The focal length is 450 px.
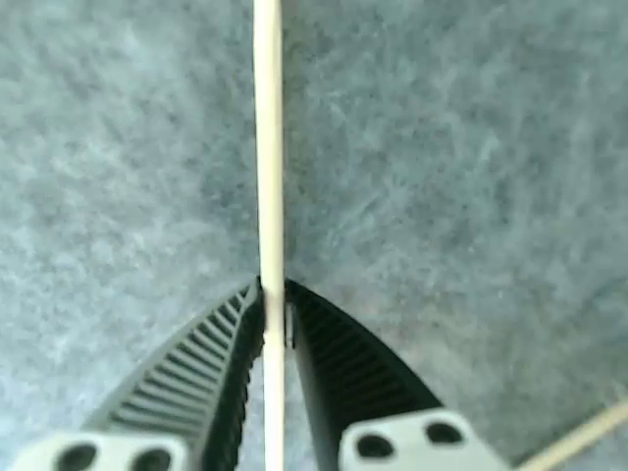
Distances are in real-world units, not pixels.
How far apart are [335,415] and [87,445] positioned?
42 millimetres

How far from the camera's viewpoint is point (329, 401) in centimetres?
8.8

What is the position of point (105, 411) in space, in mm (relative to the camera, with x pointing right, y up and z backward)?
(-38, -34, -85)

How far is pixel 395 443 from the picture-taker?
73 mm

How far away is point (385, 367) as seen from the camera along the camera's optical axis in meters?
0.10

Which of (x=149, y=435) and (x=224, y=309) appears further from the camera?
(x=224, y=309)

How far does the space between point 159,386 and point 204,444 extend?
0.02 meters

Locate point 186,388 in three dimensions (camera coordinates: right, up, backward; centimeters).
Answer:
(-2.4, -3.1, -8.9)

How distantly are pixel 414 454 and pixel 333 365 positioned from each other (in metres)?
0.03

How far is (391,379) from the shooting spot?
0.09 meters

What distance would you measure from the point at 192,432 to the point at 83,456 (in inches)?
0.68

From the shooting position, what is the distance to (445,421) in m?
0.08

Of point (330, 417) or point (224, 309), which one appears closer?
point (330, 417)

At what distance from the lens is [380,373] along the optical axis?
0.09 meters

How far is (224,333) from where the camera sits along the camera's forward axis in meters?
0.11

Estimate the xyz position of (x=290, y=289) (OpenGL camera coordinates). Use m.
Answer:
(-0.005, -0.017, -0.128)

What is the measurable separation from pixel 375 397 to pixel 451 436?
0.051 ft

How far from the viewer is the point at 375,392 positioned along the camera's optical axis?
0.09 m

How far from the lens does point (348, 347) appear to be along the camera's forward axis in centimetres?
10.2
